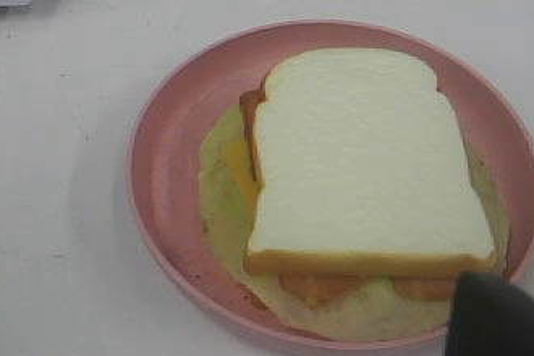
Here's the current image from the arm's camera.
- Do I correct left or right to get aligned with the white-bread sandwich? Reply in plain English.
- It's right for the white-bread sandwich.
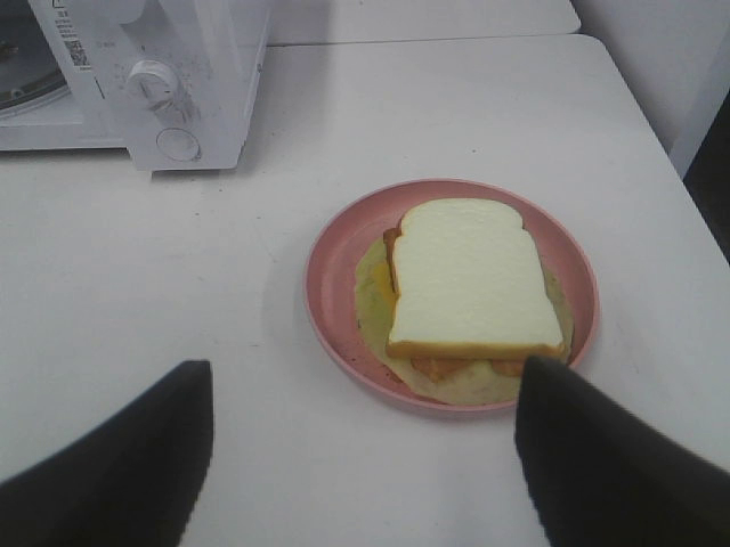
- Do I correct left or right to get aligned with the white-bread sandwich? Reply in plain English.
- It's right for the white-bread sandwich.
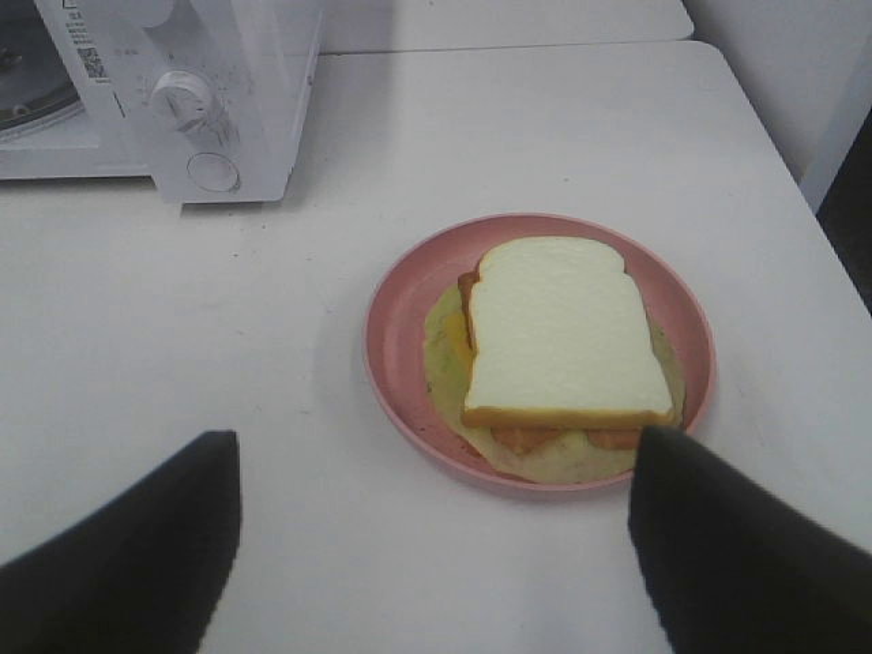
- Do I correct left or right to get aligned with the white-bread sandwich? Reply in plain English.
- It's right for the white-bread sandwich.
